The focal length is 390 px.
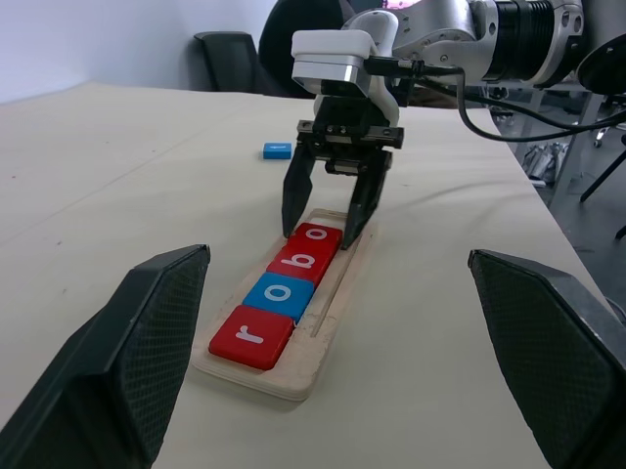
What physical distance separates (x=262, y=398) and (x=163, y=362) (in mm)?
112

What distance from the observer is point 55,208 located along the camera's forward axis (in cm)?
32.5

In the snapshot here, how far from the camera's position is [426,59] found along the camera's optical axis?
275mm

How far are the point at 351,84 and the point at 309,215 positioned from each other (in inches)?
4.37

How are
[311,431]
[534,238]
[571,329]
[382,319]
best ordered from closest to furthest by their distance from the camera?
[571,329], [311,431], [382,319], [534,238]

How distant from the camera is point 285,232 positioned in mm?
273

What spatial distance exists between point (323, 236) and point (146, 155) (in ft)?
0.935

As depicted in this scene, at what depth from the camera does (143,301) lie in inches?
2.61

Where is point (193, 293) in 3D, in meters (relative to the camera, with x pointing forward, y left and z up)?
(0.088, 0.027, -0.013)

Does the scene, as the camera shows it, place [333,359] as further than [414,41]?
No

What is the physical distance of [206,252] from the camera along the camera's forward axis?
10.0 cm

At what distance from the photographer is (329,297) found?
225 mm

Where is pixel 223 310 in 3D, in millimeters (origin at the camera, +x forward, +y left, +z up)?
(208, 48, -39)

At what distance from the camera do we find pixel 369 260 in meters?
0.265

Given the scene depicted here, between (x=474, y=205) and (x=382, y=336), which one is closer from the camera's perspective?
(x=382, y=336)

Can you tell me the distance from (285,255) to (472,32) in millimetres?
203

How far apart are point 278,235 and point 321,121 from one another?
0.088m

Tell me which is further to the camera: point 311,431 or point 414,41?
point 414,41

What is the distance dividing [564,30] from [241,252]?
272mm

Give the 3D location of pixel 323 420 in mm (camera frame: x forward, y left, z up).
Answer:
(159, -5, -76)

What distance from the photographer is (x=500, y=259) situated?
86 millimetres

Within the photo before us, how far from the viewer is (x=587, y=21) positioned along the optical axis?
262mm

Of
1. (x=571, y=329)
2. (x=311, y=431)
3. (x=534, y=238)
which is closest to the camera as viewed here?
(x=571, y=329)
